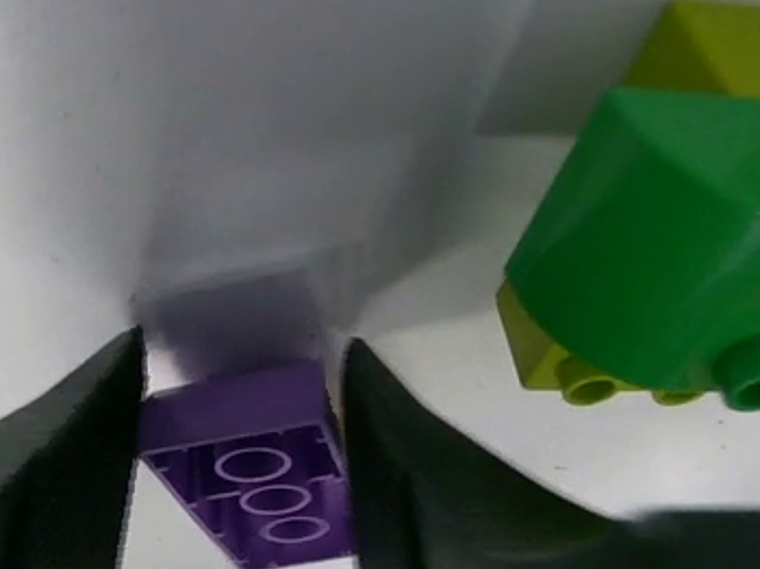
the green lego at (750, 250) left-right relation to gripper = right
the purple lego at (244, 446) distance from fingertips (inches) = 0.7
